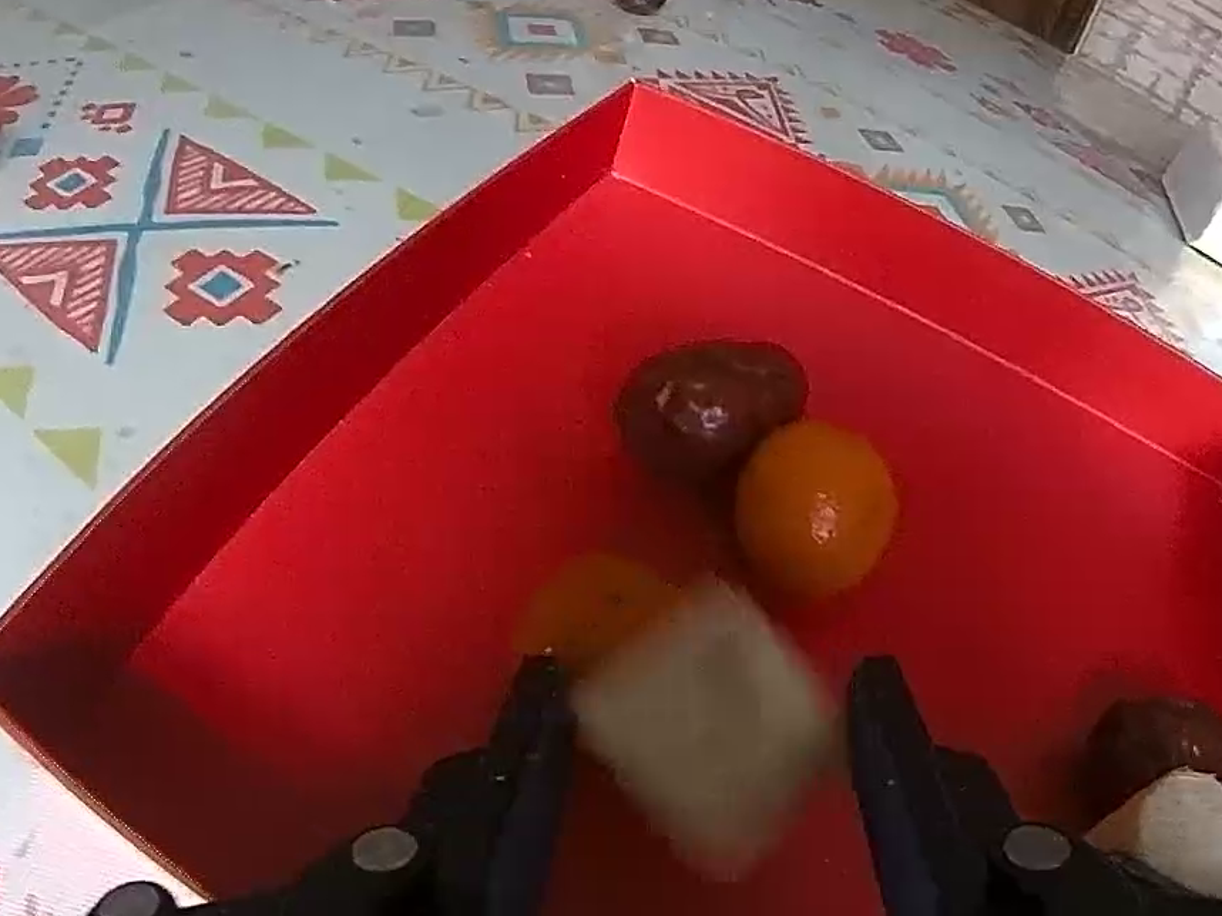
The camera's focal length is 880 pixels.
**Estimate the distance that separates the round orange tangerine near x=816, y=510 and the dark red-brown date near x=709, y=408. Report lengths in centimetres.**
2.9

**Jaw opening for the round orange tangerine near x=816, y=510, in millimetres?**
32

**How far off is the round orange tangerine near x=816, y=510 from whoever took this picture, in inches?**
6.3

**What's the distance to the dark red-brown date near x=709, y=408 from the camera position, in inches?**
6.7

